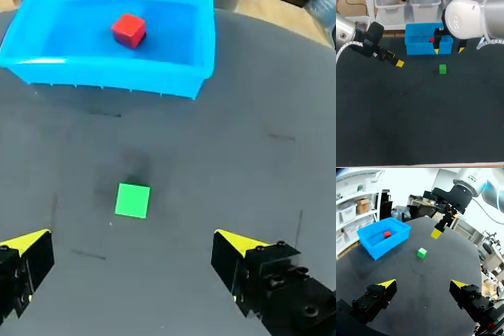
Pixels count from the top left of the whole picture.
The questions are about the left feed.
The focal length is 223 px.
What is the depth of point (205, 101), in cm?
23.8
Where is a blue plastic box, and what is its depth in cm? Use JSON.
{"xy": [107, 78], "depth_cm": 21.9}
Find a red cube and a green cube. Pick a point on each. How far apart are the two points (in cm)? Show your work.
Red cube: pixel (128, 29), depth ≈ 22.1 cm
Green cube: pixel (130, 201), depth ≈ 20.2 cm
Offset in the image plane ≈ 18.3 cm
Depth offset = 22.1 - 20.2 = 1.9 cm
Total distance = sqrt(offset in the image plane^2 + depth offset^2) = sqrt(18.3^2 + 1.9^2) = 18.4 cm
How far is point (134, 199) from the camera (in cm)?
20.3
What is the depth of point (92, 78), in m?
0.22
